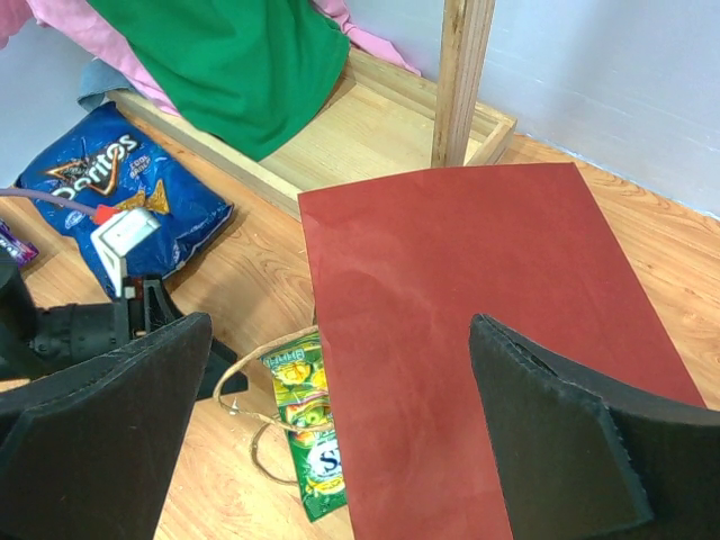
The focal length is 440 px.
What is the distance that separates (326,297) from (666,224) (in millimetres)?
414

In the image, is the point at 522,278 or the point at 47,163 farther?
the point at 47,163

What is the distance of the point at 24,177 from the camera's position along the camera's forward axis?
0.58 metres

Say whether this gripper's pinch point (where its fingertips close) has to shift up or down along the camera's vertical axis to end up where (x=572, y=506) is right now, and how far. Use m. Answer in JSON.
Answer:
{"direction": "down", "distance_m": 0.025}

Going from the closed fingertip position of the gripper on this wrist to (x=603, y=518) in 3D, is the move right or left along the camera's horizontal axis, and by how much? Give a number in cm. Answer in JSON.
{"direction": "right", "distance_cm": 4.7}

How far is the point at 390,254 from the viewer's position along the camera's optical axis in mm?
347

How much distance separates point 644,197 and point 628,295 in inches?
9.72

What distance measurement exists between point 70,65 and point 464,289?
0.68 m

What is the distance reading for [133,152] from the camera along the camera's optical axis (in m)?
0.58

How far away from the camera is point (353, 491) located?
0.29m

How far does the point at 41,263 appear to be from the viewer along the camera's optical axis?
55.4cm

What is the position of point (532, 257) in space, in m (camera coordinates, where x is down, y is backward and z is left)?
(-0.008, -0.336, -0.136)

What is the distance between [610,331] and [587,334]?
0.061ft

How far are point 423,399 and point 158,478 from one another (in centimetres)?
21.7

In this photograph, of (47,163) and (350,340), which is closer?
(350,340)

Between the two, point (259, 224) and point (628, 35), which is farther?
point (259, 224)

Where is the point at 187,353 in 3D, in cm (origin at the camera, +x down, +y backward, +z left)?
(2.6, -13.1, 5.1)

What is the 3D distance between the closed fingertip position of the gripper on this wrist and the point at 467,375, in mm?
189

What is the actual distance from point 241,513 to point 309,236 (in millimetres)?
273

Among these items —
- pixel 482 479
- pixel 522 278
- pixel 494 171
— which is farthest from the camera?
pixel 494 171

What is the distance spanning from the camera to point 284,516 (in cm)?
40.6

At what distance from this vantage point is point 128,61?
518mm

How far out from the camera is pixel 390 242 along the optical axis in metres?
0.35

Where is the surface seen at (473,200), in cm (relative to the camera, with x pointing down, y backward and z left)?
(-5.4, -35.6, -9.5)

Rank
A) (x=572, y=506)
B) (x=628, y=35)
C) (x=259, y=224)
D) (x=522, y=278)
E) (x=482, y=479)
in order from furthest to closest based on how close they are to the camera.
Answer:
(x=259, y=224), (x=628, y=35), (x=522, y=278), (x=482, y=479), (x=572, y=506)

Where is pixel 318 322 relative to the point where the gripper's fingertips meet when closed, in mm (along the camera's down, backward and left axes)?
(22, -179, 22)

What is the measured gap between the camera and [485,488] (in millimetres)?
284
